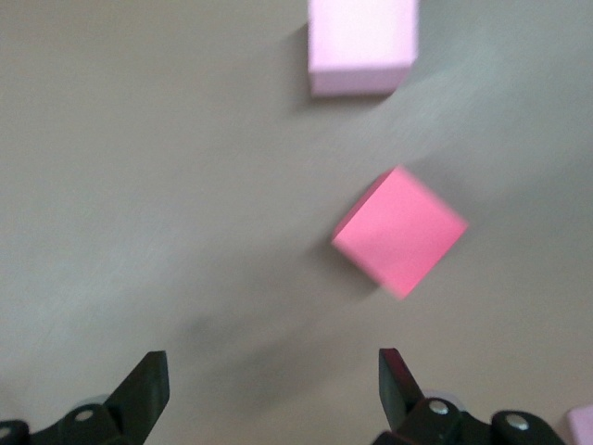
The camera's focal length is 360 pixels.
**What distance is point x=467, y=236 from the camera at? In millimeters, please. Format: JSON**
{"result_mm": 279}

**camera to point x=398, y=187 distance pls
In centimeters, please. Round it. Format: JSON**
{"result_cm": 22}

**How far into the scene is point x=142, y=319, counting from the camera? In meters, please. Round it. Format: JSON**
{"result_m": 0.31}

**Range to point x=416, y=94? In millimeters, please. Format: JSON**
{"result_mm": 273}

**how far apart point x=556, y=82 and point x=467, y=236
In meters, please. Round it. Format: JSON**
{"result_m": 0.13}

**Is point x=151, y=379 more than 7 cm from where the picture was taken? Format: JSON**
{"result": true}

